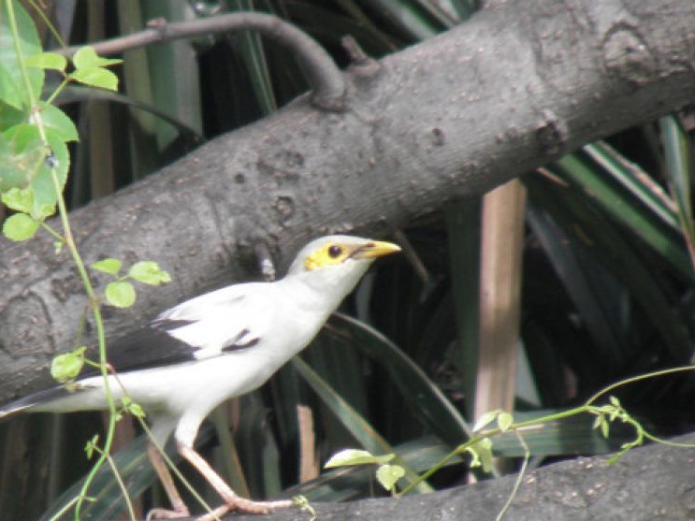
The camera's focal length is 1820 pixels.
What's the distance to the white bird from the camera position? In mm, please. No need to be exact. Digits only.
1072
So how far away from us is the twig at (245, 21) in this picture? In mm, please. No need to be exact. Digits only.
960
